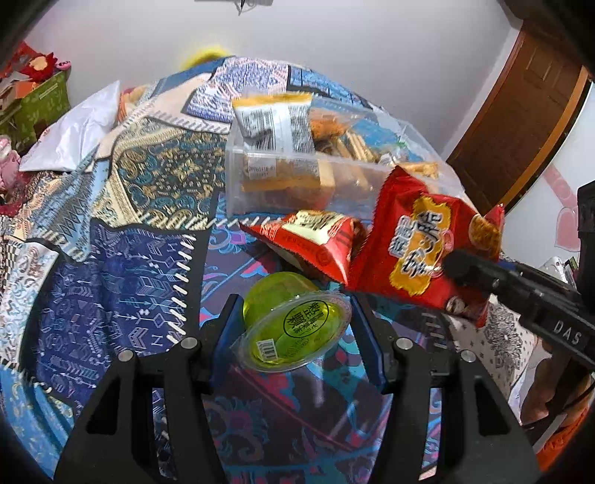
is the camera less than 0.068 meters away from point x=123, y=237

no

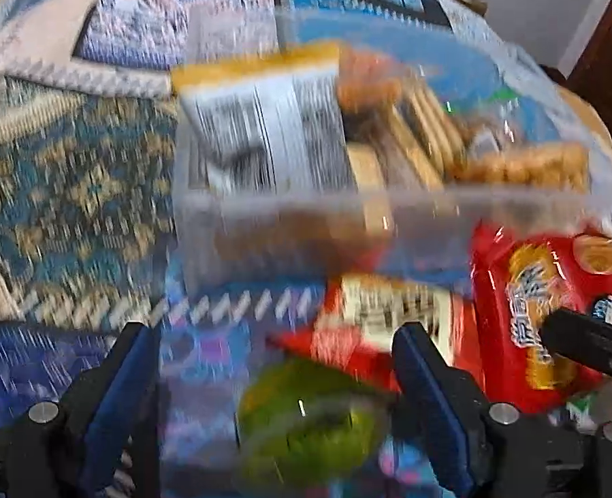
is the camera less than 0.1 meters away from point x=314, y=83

no

